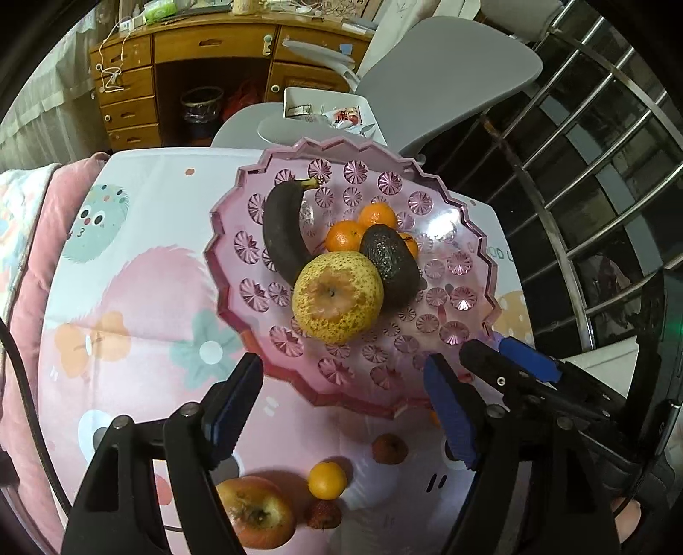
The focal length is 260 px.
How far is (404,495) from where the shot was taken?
19.6 cm

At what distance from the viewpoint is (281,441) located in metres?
0.191

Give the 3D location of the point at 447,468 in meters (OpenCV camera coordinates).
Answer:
(0.115, 0.190, 0.217)

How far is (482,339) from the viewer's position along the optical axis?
20.9cm

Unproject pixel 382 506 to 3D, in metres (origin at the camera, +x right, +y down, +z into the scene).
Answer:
(0.040, 0.206, 0.186)

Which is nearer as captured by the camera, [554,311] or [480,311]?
[480,311]

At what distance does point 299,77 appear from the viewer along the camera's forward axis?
74.0cm

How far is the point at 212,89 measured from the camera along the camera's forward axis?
3.099ft

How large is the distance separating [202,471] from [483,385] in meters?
0.309

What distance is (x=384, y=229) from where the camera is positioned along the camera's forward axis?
0.223 meters

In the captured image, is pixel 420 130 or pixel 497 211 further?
pixel 497 211

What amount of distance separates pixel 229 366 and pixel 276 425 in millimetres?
64

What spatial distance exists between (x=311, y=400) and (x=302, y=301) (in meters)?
0.067

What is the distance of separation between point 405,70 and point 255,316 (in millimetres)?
655

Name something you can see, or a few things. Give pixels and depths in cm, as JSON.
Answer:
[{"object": "pink bowl", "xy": [239, 273], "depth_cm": 18.3}, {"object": "dark banana", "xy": [280, 231], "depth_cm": 21.0}, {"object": "pear", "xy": [337, 297], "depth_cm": 17.8}, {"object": "worktop", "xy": [141, 273], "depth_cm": 20.5}, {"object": "brownish small fruit", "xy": [389, 448], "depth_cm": 19.0}, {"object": "strawberry", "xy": [323, 515], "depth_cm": 15.2}]

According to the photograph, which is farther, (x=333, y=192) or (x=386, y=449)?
(x=333, y=192)

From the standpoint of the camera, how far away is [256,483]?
14.3 cm

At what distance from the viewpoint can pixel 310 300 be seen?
0.177m
